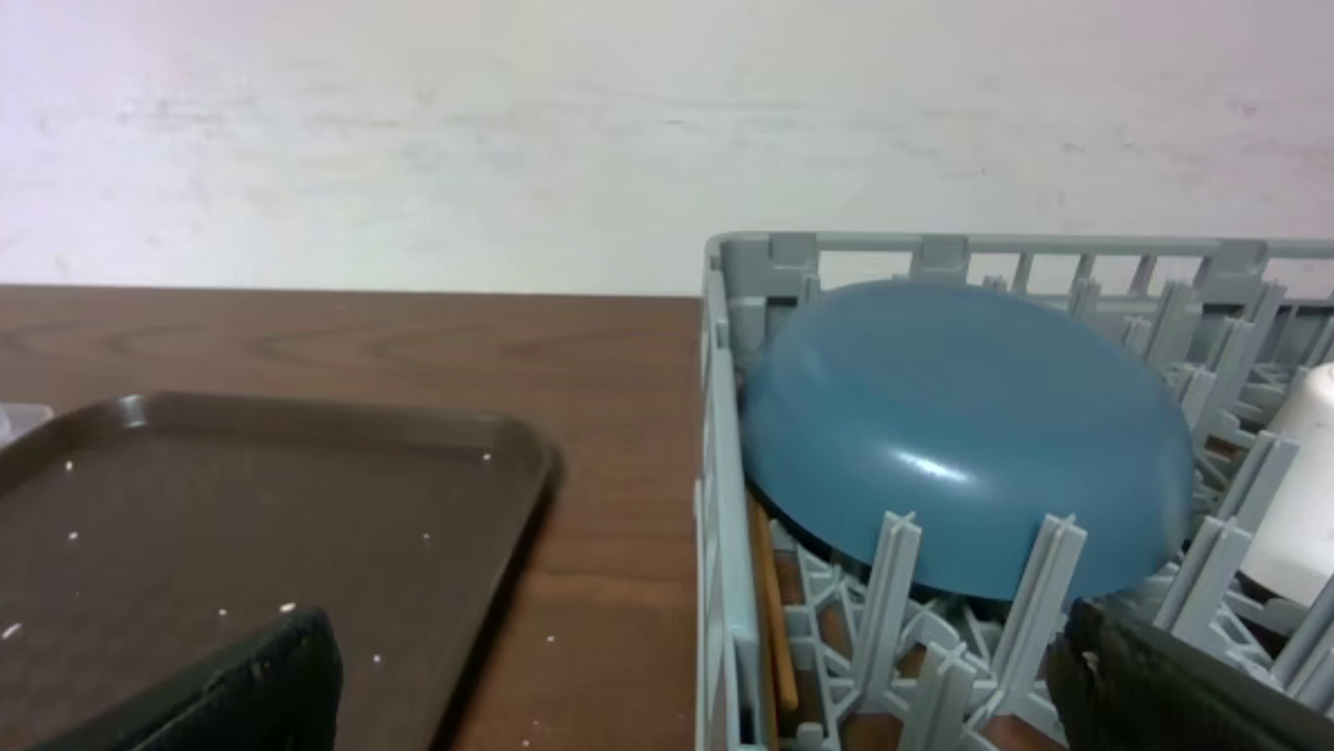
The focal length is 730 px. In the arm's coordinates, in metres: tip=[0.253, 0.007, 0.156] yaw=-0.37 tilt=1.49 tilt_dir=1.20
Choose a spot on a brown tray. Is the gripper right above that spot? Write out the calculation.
Brown tray: pixel (184, 512)
Spot straight below the gripper: below the picture
Offset right in the picture ≈ -0.256 m
Offset up in the picture ≈ 0.226 m
Picture right, in the arm's axes = (cos(yaw), sin(yaw)) = (cos(-0.37), sin(-0.37)) = (0.932, -0.362)
Picture up, in the arm's axes = (-sin(yaw), cos(yaw)) = (0.362, 0.932)
Move = offset right × picture right + offset up × picture up = -0.256 × (0.932, -0.362) + 0.226 × (0.362, 0.932) = (-0.157, 0.303) m
New position = tip + move = (0.253, 0.007) + (-0.157, 0.303) = (0.096, 0.310) m
Length of the move = √((-0.157)² + 0.303²) = 0.341 m
Lined up (within 0.02 m)? 0.341 ≥ 0.02, so no
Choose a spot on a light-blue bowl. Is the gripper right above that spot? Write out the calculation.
Light-blue bowl: pixel (947, 406)
Spot straight below the gripper: below the picture
Offset right in the picture ≈ 0.099 m
Offset up in the picture ≈ 0.174 m
Picture right, in the arm's axes = (cos(yaw), sin(yaw)) = (cos(-0.37), sin(-0.37)) = (0.932, -0.362)
Picture up, in the arm's axes = (-sin(yaw), cos(yaw)) = (0.362, 0.932)
Move = offset right × picture right + offset up × picture up = 0.099 × (0.932, -0.362) + 0.174 × (0.362, 0.932) = (0.155, 0.126) m
New position = tip + move = (0.253, 0.007) + (0.155, 0.126) = (0.408, 0.133) m
Length of the move = √(0.155² + 0.126²) = 0.200 m
Lined up (within 0.02 m)? 0.200 ≥ 0.02, so no
